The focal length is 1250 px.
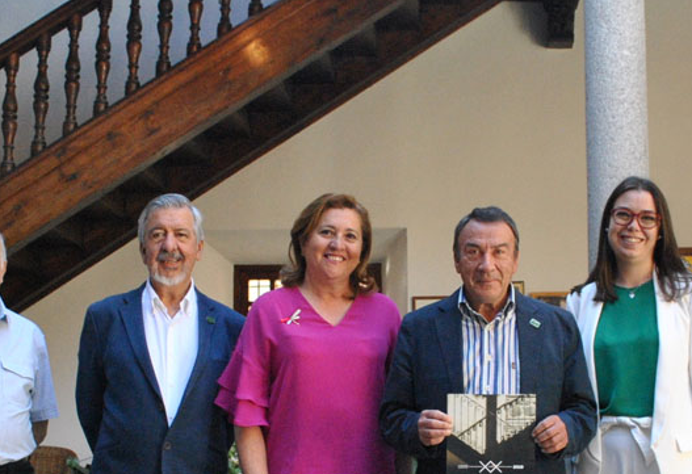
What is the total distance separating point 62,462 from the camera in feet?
29.0

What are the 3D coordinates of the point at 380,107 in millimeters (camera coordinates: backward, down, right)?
(-9316, -949, 258)

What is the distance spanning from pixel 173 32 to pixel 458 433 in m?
6.29

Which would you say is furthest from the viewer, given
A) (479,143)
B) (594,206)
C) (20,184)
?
(479,143)

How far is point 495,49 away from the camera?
9.35m

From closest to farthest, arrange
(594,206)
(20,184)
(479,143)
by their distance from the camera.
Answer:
(594,206), (20,184), (479,143)

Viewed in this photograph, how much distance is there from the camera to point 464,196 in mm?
9155

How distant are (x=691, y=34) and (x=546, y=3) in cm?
116

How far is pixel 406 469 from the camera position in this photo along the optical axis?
3.62 meters

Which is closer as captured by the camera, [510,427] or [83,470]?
[510,427]

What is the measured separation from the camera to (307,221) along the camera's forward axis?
3.73m

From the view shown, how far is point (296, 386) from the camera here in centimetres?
360

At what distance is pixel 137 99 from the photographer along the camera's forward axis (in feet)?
24.6

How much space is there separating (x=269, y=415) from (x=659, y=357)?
114cm

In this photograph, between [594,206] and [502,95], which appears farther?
[502,95]

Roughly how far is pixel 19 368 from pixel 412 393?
1293 millimetres

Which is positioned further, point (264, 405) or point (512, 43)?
point (512, 43)

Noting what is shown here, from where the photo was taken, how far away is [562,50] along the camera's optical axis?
367 inches

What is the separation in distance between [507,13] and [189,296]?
5991mm

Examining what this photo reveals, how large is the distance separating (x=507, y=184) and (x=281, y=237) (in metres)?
1.70

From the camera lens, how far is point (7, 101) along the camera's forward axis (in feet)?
25.2

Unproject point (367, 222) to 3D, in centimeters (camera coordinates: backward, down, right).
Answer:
(-378, -4, 6)

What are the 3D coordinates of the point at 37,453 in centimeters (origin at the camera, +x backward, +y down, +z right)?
(-891, 152, -215)
